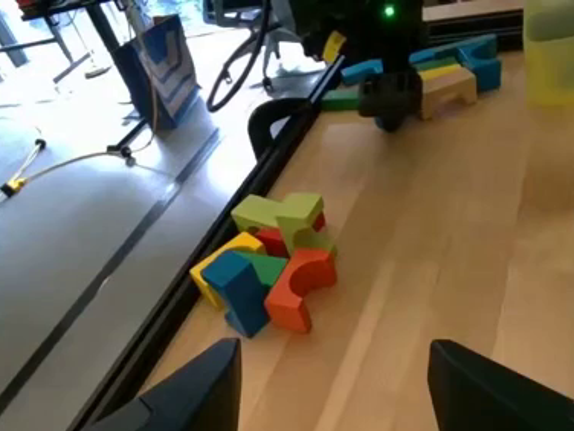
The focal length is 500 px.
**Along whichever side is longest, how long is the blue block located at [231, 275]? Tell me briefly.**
I'd guess 6.5cm.

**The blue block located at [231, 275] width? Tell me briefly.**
I'd put it at 3.1cm.

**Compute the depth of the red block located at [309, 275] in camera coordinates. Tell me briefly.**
Somewhere near 39.0cm.

